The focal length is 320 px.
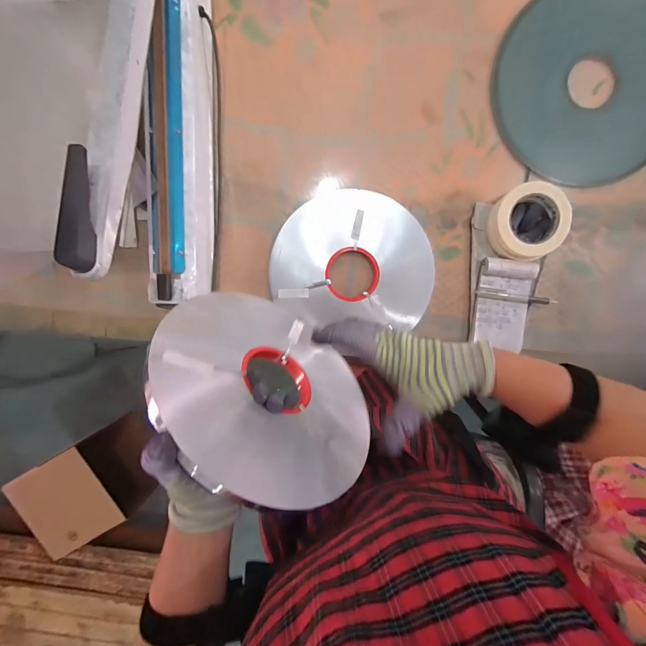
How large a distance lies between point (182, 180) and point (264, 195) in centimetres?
13.1

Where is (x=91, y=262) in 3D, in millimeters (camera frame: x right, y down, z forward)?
(-218, -57, 296)

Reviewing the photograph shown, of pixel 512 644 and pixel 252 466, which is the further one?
pixel 252 466

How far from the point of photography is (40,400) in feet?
4.18

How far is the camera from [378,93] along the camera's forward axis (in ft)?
1.70

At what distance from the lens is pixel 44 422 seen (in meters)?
1.28

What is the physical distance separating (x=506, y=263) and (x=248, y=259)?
436 millimetres

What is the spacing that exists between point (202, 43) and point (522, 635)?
2.384ft

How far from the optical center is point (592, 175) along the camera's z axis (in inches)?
21.26

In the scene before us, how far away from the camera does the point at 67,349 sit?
1.25 m

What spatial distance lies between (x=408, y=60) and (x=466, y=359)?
20.27 inches

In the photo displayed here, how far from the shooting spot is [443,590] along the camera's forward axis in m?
0.18

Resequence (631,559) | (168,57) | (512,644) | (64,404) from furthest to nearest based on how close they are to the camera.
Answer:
(64,404) > (168,57) > (631,559) > (512,644)

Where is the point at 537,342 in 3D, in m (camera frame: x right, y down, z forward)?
(0.387, 0.034, 0.569)

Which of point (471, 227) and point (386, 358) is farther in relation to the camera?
point (471, 227)

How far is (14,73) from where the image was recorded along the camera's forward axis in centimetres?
43.0

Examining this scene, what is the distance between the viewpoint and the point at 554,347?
55.9 cm

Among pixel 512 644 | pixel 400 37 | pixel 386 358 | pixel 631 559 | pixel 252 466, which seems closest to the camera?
pixel 512 644

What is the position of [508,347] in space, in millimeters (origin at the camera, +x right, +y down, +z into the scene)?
(319, 43, 541)

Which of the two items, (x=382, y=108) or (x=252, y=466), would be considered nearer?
(x=252, y=466)

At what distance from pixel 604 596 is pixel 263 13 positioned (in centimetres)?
78.5

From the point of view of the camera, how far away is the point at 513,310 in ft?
1.77

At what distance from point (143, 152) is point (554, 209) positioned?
64.1 cm
